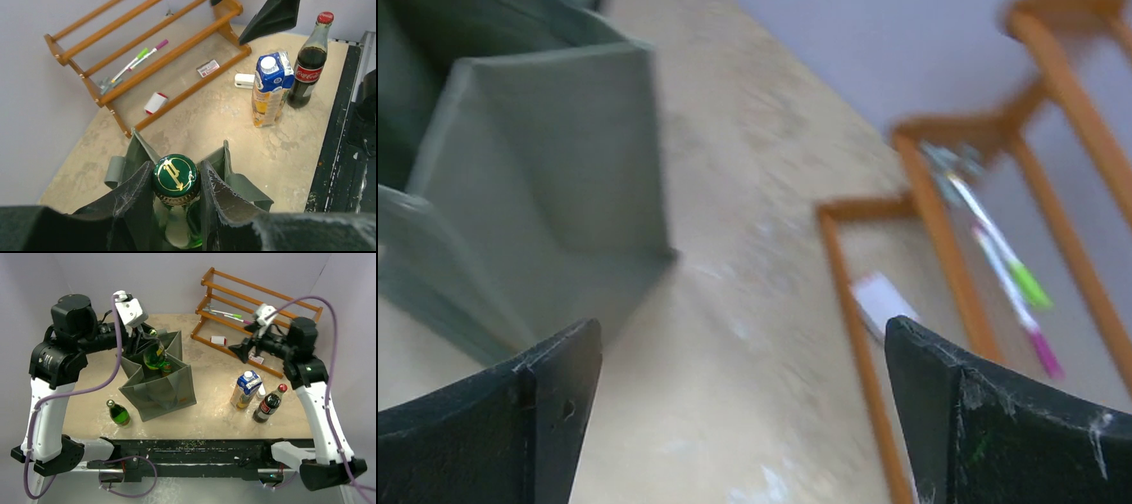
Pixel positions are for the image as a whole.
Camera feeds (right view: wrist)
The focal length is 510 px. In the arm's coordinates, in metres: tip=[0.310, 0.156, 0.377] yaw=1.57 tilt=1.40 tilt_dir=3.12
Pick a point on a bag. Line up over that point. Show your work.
Bag: pixel (546, 151)
Going straight down, the gripper lands at: (692, 481)
Error right in the picture ≈ -0.118 m
Error up in the picture ≈ 0.178 m
Picture right, in the arm's axes = (cos(yaw), sin(yaw)) = (cos(1.57), sin(1.57)) = (0.001, 1.000)
Picture up, in the arm's axes = (-sin(yaw), cos(yaw)) = (-1.000, 0.001)
Move = error right × picture right + error up × picture up = -0.118 × (0.001, 1.000) + 0.178 × (-1.000, 0.001) = (-0.178, -0.118) m
Goal = tip + move = (0.310, 0.156) + (-0.178, -0.118) = (0.132, 0.038) m
Length of the move = √((-0.178)² + (-0.118)²) = 0.214 m
Lined up before moving (within 0.02 m)? 0.214 ≥ 0.02, so no
